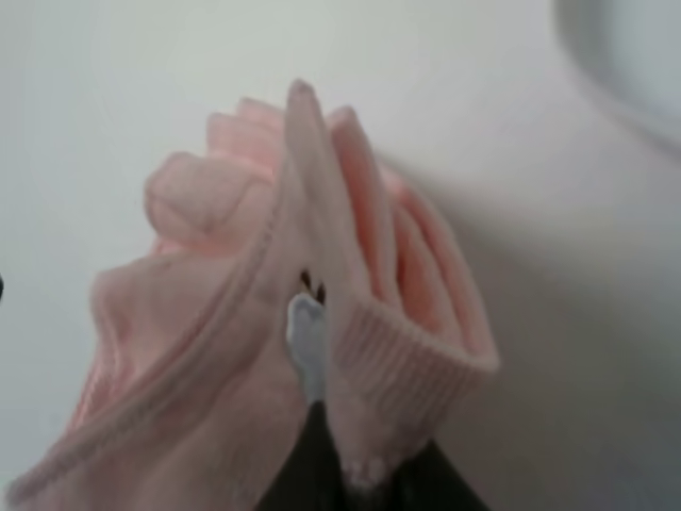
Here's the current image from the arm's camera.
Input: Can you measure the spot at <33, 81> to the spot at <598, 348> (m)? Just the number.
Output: 0.244
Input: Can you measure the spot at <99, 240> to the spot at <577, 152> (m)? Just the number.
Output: 0.179
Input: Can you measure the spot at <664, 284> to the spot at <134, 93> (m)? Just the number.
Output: 0.187
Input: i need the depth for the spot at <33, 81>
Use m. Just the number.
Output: 0.274
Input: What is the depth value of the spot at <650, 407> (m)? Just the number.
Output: 0.144
